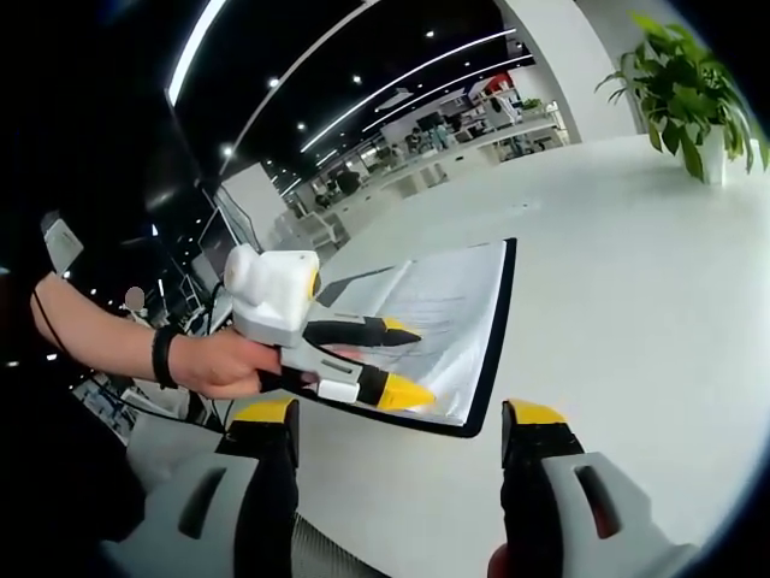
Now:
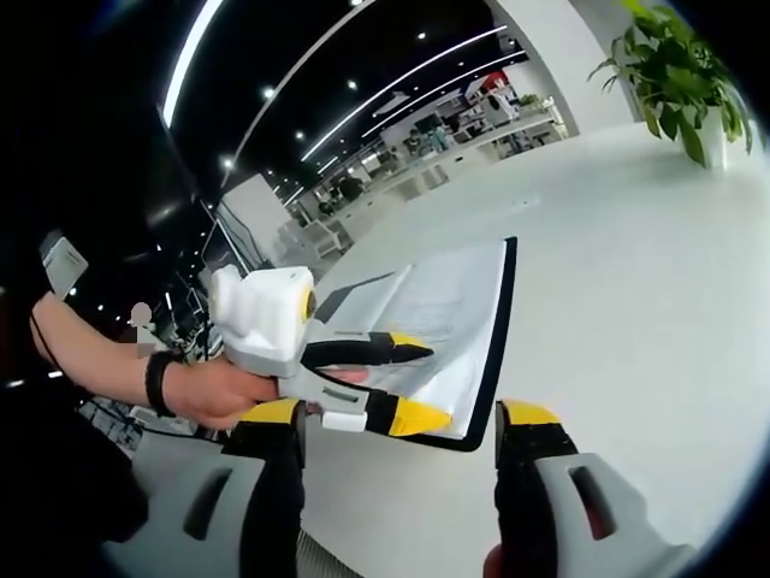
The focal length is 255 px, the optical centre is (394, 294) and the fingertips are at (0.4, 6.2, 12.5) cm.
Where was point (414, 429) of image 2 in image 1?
[403, 403]
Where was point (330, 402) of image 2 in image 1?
[326, 371]
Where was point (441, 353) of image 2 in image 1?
[440, 344]
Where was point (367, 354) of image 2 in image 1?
[362, 336]
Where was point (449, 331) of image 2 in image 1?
[448, 325]
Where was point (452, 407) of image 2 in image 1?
[451, 394]
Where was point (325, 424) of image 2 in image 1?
[321, 393]
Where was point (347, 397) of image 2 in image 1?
[342, 369]
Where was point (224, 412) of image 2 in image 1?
[227, 381]
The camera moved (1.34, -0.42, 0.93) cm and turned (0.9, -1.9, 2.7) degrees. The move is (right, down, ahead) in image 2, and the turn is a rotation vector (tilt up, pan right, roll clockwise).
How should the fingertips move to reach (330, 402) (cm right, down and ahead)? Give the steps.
Match in image 1: (326, 371)
Lens distortion: too large to triangulate
Depth by eye ≈ 16.4 cm
Right of the camera ≈ -4.5 cm
Down from the camera ≈ 7.6 cm
Offset = (right, down, depth) − fingertips = (-4.5, 7.6, 16.4) − (0.4, 6.2, 12.5) = (-4.9, 1.4, 3.9) cm
If I closed now, would that point be between the fingertips? no
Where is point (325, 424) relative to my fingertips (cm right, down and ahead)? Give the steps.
Match in image 1: (321, 393)
Lens distortion: too large to triangulate
Depth by eye ≈ 15.7 cm
Right of the camera ≈ -4.8 cm
Down from the camera ≈ 9.1 cm
Offset = (right, down, depth) − fingertips = (-4.8, 9.1, 15.7) − (0.4, 6.2, 12.5) = (-5.2, 2.9, 3.2) cm
If I closed now, would that point be between the fingertips? no
